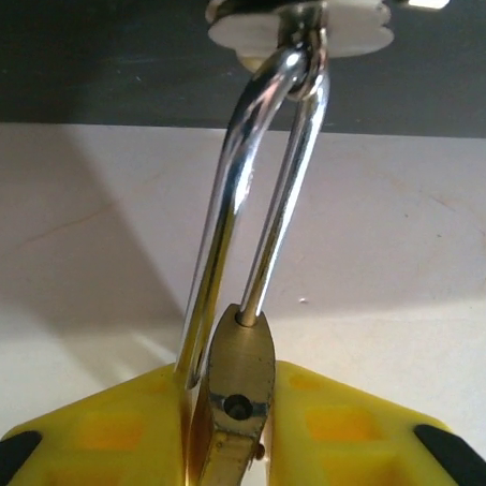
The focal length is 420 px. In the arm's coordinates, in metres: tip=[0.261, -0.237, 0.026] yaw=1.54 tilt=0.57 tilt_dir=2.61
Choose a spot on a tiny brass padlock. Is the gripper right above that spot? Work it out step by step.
Tiny brass padlock: at (238, 400)
Where the gripper would land: (226, 384)
Error right in the image ~ -0.004 m
Error up in the image ~ 0.005 m (measured in the arm's xy plane; from this camera angle, the point appears below the landing spot)
Image right, in the arm's axes = (cos(yaw), sin(yaw)) = (cos(1.54), sin(1.54)) = (0.031, 1.000)
Image up, in the arm's axes = (-sin(yaw), cos(yaw)) = (-1.000, 0.031)
Move = error right * image right + error up * image up = -0.004 * (0.031, 1.000) + 0.005 * (-1.000, 0.031) = (-0.005, -0.004) m
New position = tip + move = (0.261, -0.237) + (-0.005, -0.004) = (0.256, -0.241) m
Distance to move = sqrt((-0.005)**2 + (-0.004)**2) = 0.006 m
Lined up (within 0.02 m)? 0.006 < 0.02, so yes
